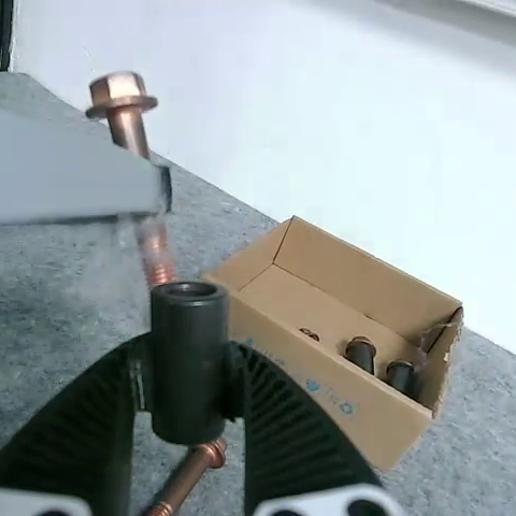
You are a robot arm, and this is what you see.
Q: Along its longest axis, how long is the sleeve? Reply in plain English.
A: Measured along its longest side, the sleeve is about 1.5 inches.
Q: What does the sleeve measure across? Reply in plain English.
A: Side to side, the width of the sleeve is about 0.7 inches.
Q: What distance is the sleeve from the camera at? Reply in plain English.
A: The estimated depth of the sleeve from the camera is 4.3 inches.
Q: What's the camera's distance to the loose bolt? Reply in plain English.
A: The distance from the camera to the loose bolt is 8.9 inches.
